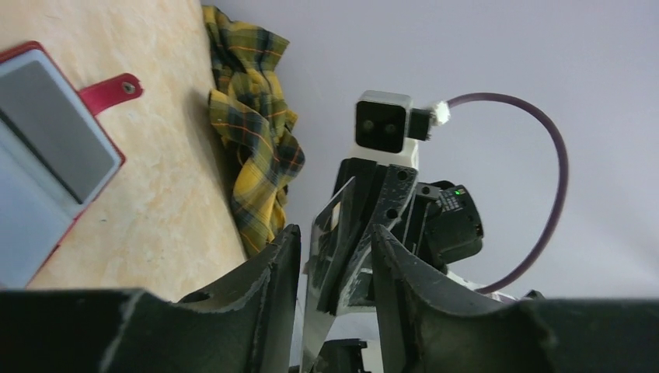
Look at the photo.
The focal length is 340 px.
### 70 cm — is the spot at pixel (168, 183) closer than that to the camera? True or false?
True

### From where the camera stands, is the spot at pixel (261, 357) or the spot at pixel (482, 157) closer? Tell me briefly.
Looks like the spot at pixel (261, 357).

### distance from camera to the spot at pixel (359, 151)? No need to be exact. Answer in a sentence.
It's about 28 cm away.

